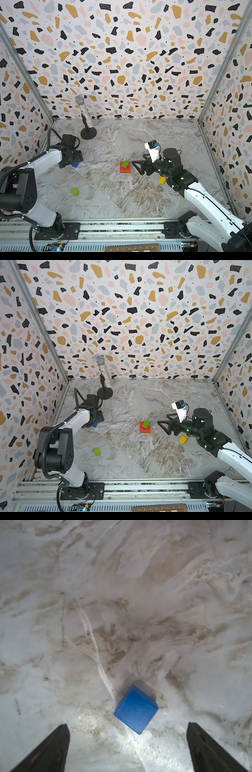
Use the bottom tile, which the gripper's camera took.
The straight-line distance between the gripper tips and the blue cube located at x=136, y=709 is 35 millimetres.
